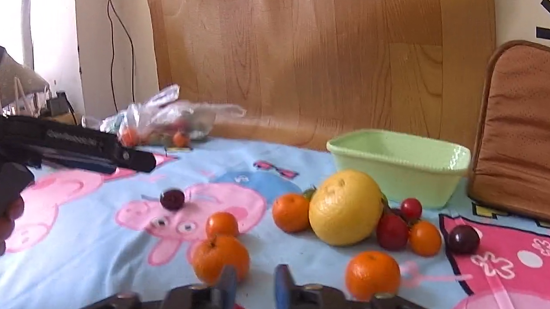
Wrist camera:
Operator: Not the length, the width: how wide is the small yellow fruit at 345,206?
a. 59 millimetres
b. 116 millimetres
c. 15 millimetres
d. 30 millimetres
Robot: a. 59 millimetres
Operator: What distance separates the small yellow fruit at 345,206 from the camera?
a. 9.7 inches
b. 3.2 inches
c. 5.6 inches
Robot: a. 9.7 inches
